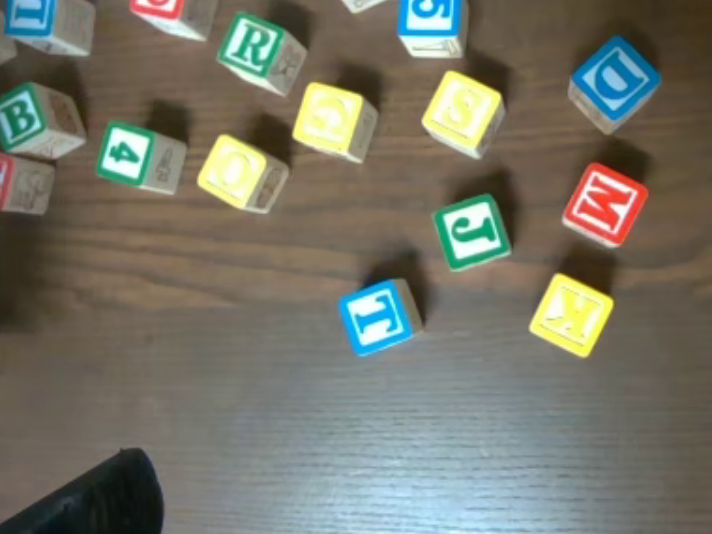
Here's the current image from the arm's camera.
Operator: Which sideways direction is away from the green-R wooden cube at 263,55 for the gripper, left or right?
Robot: Right
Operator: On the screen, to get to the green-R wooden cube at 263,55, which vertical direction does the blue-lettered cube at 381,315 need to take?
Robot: Up
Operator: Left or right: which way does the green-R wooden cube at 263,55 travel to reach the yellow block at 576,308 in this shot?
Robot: Right
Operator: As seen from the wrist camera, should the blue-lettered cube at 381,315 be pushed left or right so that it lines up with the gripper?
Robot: Right
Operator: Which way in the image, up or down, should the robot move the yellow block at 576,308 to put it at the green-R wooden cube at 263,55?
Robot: Up
